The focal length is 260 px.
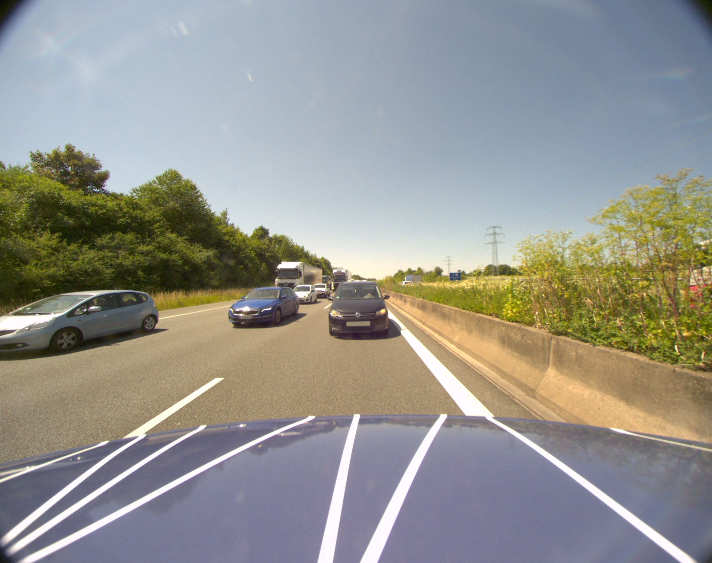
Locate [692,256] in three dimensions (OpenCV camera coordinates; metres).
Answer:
(2.82, -0.21, 2.15)

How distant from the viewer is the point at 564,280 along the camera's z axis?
3.63 metres

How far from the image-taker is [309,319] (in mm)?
11940

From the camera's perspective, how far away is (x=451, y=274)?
210ft

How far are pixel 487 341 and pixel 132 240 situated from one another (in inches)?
1003

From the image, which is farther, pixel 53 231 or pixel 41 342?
pixel 53 231

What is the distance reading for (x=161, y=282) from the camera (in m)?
22.5

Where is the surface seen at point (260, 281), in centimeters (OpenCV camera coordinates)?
(-1600, 7, 4298)

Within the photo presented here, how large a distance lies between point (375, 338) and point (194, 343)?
530 centimetres

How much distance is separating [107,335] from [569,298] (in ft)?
36.7

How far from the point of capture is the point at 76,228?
61.6 feet

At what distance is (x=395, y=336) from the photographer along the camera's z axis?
783 centimetres

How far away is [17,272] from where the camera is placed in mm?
13028

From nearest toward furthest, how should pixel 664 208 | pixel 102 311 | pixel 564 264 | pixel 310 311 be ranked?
pixel 664 208 → pixel 564 264 → pixel 102 311 → pixel 310 311

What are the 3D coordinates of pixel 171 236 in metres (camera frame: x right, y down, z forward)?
(-19.00, -4.61, 26.64)

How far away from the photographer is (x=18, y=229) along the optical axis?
12576mm

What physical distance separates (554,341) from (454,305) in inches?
162

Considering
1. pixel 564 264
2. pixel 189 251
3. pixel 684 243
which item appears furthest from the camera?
pixel 189 251

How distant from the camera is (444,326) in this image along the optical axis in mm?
7409

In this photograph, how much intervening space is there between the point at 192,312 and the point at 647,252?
18.5 m

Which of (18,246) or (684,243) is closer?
(684,243)

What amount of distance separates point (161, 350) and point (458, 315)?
7.91m

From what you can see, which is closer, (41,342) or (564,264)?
(564,264)
